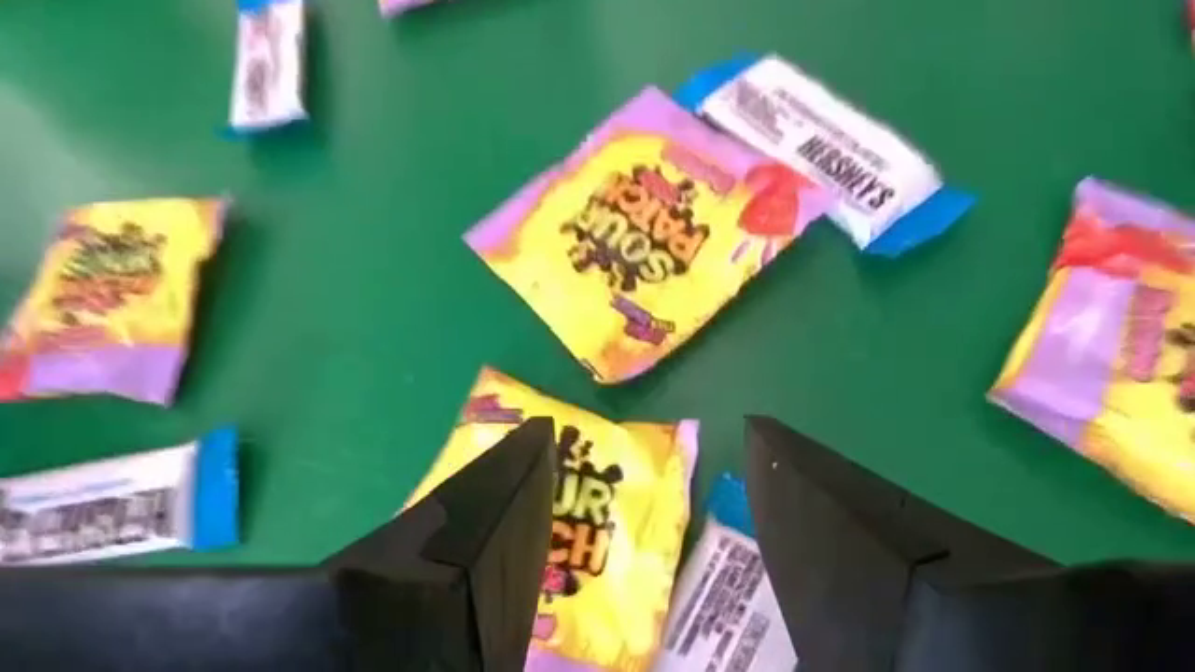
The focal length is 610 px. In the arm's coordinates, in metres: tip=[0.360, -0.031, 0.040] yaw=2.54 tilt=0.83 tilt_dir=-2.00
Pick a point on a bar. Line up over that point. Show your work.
Bar: pixel (719, 607)
Going straight down, the gripper lands at: (675, 493)
Offset right in the picture: about 0.008 m
Offset up in the picture: about -0.025 m
Picture right, in the arm's axes = (cos(yaw), sin(yaw)) = (cos(2.54), sin(2.54)) = (-0.824, 0.566)
Picture up, in the arm's axes = (-sin(yaw), cos(yaw)) = (-0.566, -0.824)
Move = offset right * picture right + offset up * picture up = 0.008 * (-0.824, 0.566) + (-0.025) * (-0.566, -0.824) = (0.008, 0.025) m
New position = tip + move = (0.360, -0.031) + (0.008, 0.025) = (0.368, -0.006) m
Length of the move = sqrt(0.008^2 + 0.025^2) = 0.026 m
Already lined up (within 0.02 m)? 0.026 >= 0.02, so no
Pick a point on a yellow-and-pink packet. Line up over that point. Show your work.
Yellow-and-pink packet: pixel (579, 532)
Going straight down, the gripper lands at: (675, 493)
Offset right in the picture: about -0.023 m
Offset up in the picture: about -0.009 m
Picture right, in the arm's axes = (cos(yaw), sin(yaw)) = (cos(2.54), sin(2.54)) = (-0.824, 0.566)
Picture up, in the arm's axes = (-sin(yaw), cos(yaw)) = (-0.566, -0.824)
Move = offset right * picture right + offset up * picture up = -0.023 * (-0.824, 0.566) + (-0.009) * (-0.566, -0.824) = (0.024, -0.006) m
New position = tip + move = (0.360, -0.031) + (0.024, -0.006) = (0.384, -0.037) m
Length of the move = sqrt(0.024^2 + (-0.006)^2) = 0.025 m
Already lined up (within 0.02 m)? 0.025 >= 0.02, so no
